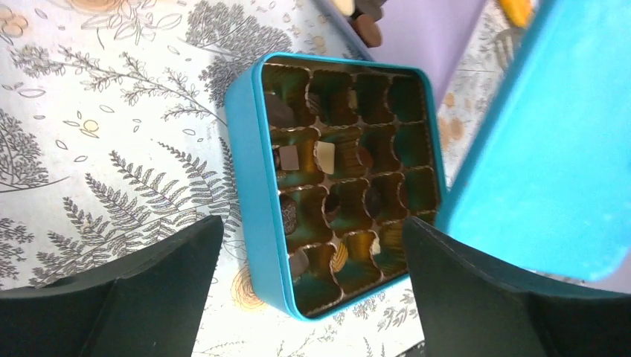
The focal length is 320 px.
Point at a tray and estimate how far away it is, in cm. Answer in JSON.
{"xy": [371, 111], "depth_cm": 28.5}
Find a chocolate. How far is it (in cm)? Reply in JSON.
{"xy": [281, 119], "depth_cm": 23.3}
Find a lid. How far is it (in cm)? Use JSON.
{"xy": [535, 207], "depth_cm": 20.1}
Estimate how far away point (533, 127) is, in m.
0.178
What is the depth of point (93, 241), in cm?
19.3
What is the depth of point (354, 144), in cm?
26.4
